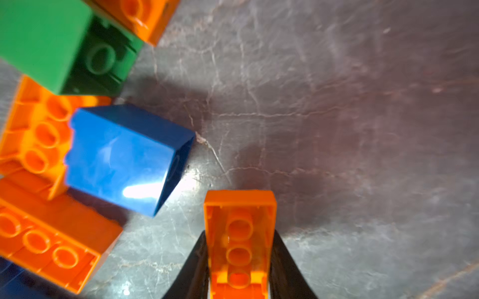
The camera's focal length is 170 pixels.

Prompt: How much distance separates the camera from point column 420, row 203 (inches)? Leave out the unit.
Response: 4

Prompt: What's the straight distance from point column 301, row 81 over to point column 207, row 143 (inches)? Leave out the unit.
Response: 2

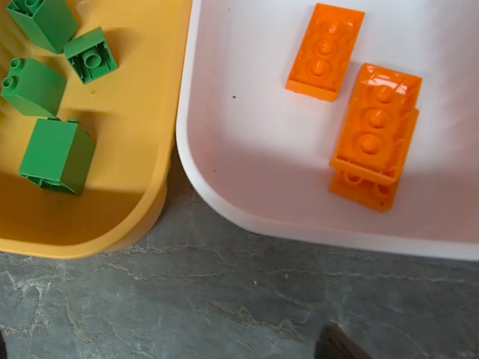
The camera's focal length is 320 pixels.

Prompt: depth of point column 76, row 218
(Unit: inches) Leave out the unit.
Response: 8

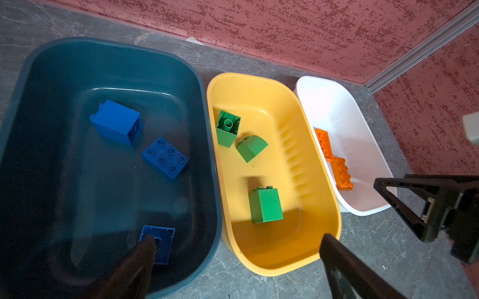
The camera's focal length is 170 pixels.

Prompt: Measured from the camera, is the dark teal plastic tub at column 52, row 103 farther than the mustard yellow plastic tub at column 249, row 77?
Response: no

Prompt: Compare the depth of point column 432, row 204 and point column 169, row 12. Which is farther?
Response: point column 169, row 12

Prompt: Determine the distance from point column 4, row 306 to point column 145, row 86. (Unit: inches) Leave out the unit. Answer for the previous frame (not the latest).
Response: 7

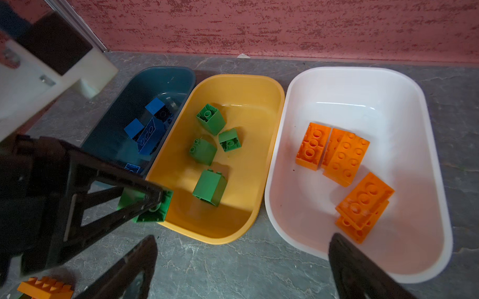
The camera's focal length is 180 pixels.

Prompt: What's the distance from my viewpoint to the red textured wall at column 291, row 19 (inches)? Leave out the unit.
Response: 14

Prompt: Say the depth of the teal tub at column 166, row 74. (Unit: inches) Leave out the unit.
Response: 15

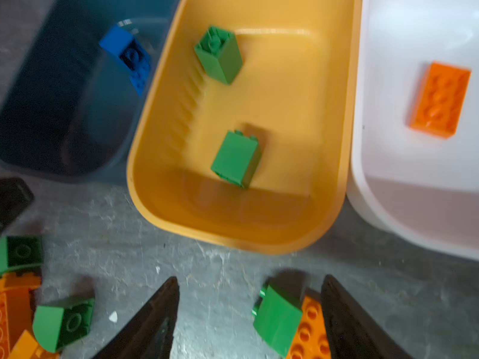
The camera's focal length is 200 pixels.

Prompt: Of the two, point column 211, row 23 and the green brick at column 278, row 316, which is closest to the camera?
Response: green brick at column 278, row 316

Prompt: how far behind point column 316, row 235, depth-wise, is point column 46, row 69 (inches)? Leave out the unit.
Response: 4

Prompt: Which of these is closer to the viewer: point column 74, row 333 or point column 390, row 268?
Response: point column 390, row 268

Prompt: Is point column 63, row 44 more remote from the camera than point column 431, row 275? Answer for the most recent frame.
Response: yes

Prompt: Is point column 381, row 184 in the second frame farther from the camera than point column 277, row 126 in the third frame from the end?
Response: no

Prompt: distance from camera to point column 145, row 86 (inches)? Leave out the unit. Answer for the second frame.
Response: 9

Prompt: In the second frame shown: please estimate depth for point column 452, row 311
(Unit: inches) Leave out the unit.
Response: 8

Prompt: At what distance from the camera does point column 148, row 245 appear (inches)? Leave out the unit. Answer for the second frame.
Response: 8

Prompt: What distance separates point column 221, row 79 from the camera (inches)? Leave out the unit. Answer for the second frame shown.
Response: 9

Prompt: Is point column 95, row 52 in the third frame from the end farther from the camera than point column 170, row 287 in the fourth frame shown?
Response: no

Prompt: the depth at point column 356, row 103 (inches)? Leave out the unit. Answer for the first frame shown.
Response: 4

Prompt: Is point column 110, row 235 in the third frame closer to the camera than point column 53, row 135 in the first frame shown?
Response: no

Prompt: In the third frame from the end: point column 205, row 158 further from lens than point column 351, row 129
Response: no

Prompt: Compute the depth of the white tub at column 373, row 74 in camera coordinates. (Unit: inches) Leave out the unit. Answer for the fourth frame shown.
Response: 10

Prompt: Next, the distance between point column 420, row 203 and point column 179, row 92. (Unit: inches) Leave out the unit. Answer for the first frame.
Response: 6

